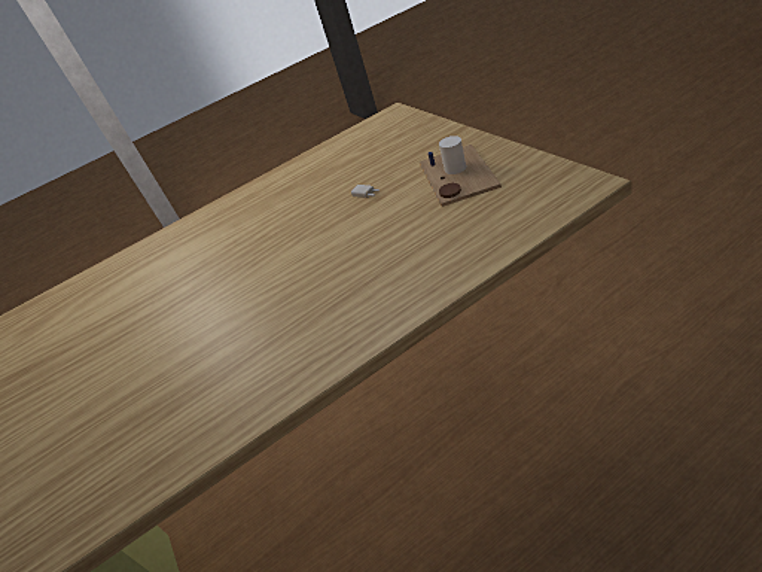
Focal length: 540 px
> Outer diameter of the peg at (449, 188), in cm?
4.3 centimetres
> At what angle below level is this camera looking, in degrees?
39°
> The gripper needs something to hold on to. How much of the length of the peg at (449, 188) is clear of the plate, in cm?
0.7 centimetres
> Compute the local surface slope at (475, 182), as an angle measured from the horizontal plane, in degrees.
1°
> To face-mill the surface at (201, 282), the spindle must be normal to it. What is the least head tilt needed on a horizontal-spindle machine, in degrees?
90°
